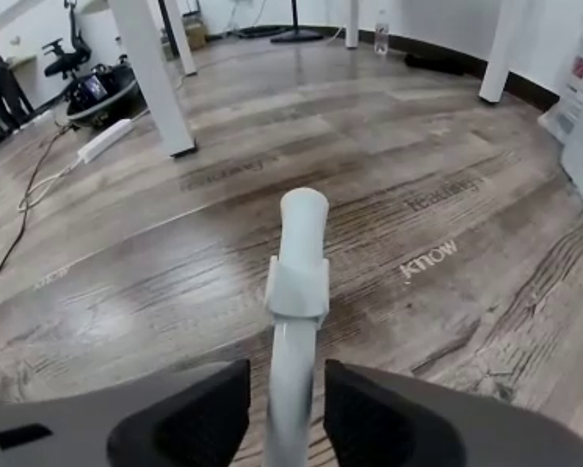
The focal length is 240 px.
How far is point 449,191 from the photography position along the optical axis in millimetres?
304

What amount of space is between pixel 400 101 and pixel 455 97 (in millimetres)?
219

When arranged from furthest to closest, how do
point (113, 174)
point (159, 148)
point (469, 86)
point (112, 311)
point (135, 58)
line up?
point (469, 86), point (159, 148), point (113, 174), point (135, 58), point (112, 311)

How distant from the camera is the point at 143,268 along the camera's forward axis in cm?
26.1

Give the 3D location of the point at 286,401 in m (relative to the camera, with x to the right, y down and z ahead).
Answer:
(-0.002, 0.074, 0.090)

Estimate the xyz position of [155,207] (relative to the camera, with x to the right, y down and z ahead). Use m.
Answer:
(-0.208, -0.041, 0.336)

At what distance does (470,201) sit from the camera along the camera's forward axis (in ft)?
0.953

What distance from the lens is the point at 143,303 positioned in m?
0.230

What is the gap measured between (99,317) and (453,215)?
0.453m

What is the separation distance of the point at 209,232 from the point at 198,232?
1.6 centimetres

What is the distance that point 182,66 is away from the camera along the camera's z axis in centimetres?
130.1

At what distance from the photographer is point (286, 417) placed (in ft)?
0.288

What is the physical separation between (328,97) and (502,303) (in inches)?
23.15

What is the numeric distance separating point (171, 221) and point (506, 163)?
58.7 cm

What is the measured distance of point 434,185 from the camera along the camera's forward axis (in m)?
0.315

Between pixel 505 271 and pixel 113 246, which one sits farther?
pixel 113 246

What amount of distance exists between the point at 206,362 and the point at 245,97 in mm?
680

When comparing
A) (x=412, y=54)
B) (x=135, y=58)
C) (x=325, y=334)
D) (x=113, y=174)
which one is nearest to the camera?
(x=325, y=334)

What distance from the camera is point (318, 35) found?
1.481 m

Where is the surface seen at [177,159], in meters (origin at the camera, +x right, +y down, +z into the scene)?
(-0.220, -0.146, 0.427)

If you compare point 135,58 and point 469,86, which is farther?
point 469,86

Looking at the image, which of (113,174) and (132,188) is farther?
(113,174)

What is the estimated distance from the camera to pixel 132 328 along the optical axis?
211 millimetres
